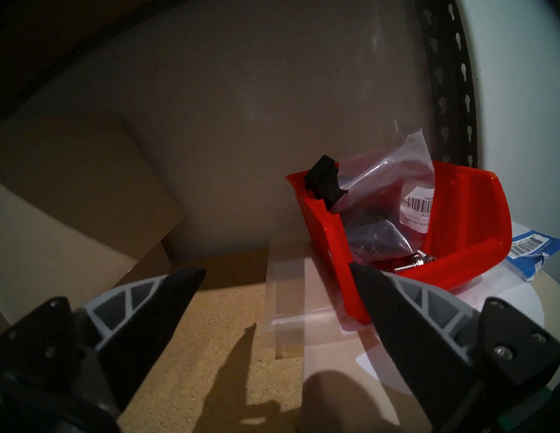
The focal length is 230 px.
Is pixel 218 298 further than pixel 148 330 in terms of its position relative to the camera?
Yes

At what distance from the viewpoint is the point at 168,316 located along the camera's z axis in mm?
82

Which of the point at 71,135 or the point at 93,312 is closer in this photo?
the point at 93,312

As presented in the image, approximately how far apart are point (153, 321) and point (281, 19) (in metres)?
0.328

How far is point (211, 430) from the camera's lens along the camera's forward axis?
0.439 feet

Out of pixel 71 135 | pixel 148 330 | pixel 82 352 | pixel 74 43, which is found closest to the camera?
pixel 82 352

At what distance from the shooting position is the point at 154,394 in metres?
0.166

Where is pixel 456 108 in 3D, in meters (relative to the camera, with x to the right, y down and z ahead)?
(0.225, -0.137, 0.261)

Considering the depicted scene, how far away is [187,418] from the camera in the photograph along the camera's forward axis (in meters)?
0.144

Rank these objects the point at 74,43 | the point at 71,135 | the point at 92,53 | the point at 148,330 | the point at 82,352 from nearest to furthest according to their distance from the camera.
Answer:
the point at 82,352, the point at 148,330, the point at 71,135, the point at 74,43, the point at 92,53

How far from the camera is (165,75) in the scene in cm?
28.2

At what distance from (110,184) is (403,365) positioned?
0.935ft

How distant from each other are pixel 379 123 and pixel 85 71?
43.4 centimetres

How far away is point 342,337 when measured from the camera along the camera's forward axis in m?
0.136

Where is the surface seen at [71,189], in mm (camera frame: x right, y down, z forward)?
(-189, -24, 183)

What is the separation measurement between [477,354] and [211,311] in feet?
0.816

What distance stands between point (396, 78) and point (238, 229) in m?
0.307

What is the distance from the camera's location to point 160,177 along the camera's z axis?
0.342 m

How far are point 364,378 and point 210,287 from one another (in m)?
0.227

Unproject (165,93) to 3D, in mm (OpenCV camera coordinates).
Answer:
(-155, -167, 292)

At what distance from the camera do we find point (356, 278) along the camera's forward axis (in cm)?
10.3

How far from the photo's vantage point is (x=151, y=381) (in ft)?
0.582

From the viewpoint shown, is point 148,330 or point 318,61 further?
point 318,61
